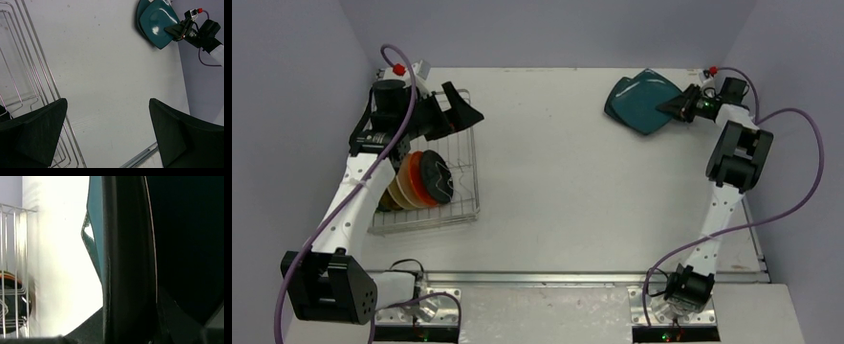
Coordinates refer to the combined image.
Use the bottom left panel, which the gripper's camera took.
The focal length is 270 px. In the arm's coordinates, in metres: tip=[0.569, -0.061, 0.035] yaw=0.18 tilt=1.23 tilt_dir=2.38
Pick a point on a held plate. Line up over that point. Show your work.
Held plate: at (126, 218)
Where the gripper would land: (177, 286)
Error right in the picture ≈ 0.047 m, after correcting for the viewing angle (in raw pixels, the point is left of the landing spot)
Error up in the picture ≈ 0.032 m
Picture right, in the arm's axes = (cos(yaw), sin(yaw)) = (cos(0.18), sin(0.18)) = (0.984, 0.179)
Picture up, in the arm's axes = (-sin(yaw), cos(yaw)) = (-0.179, 0.984)
Move = error right × picture right + error up × picture up = 0.047 × (0.984, 0.179) + 0.032 × (-0.179, 0.984) = (0.041, 0.040) m
Target = tip + move = (0.569, -0.061) + (0.041, 0.040) = (0.610, -0.021) m
Length of the move = √(0.041² + 0.040²) = 0.057 m
Lined up already (within 0.02 m)? 0.057 ≥ 0.02, so no
